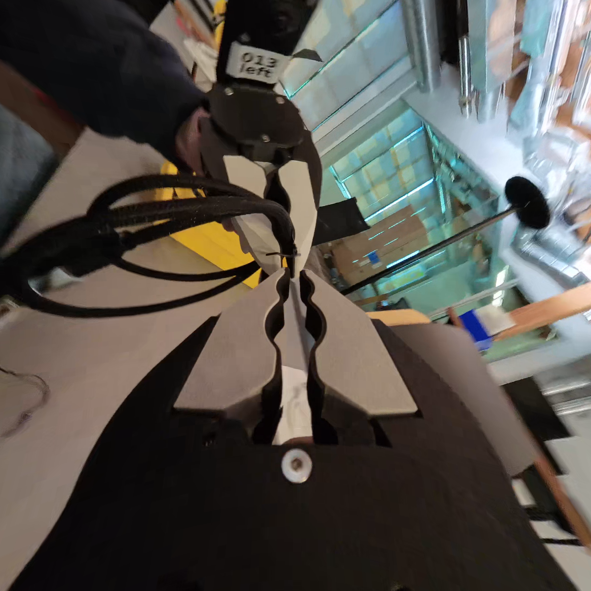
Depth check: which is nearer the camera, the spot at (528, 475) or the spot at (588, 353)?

the spot at (528, 475)

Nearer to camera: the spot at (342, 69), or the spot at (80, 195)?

the spot at (80, 195)

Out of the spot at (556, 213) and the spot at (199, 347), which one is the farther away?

the spot at (556, 213)

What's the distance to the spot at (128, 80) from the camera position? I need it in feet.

approximately 0.7 feet

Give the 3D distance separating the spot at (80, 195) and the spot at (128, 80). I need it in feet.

approximately 0.6 feet

